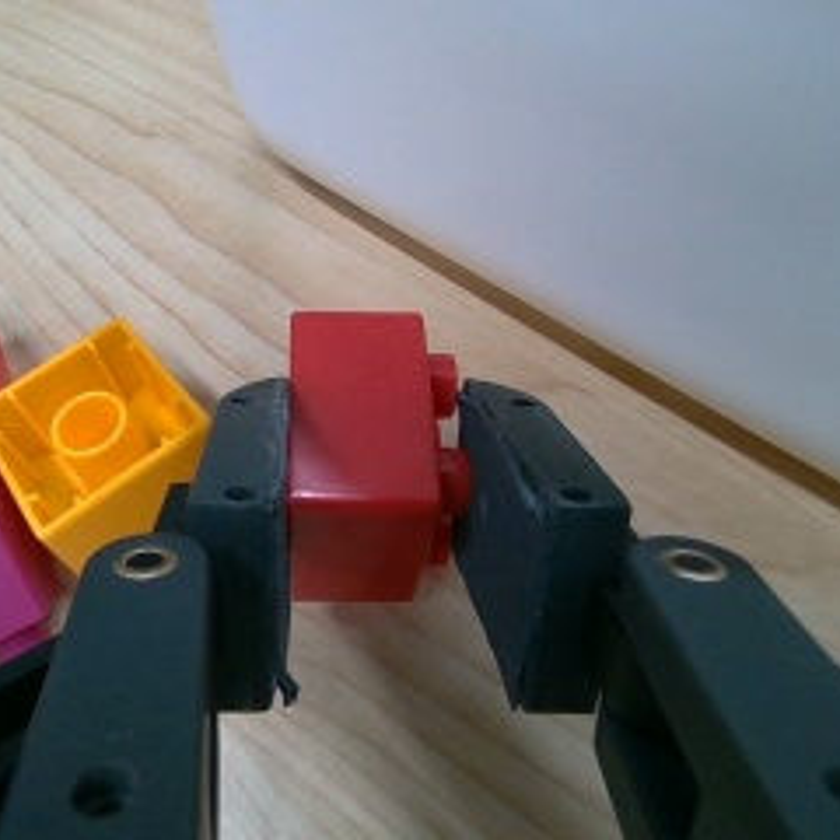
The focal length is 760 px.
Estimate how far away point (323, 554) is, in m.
0.096
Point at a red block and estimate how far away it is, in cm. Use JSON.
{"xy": [379, 481], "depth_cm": 9.1}
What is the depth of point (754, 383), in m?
0.110
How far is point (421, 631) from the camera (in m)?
0.118
